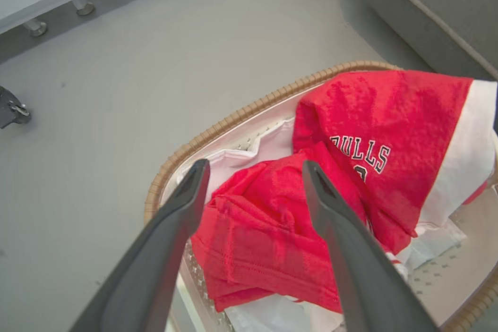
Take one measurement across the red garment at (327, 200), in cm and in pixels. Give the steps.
Actual size ≈ 26.8 cm
Edge pixels: (228, 306), (445, 76)
Apparent size = √((445 - 228)² + (306 - 76)²) = 316 px
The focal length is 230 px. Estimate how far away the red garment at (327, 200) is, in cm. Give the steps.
Depth = focal length · actual size / apparent size = 230 · 26.8 / 316 = 19.5 cm
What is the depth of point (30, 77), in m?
0.413
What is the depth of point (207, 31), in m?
0.439
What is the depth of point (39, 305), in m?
0.298
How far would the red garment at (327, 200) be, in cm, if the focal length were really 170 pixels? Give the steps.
Depth = focal length · actual size / apparent size = 170 · 26.8 / 316 = 14.4 cm
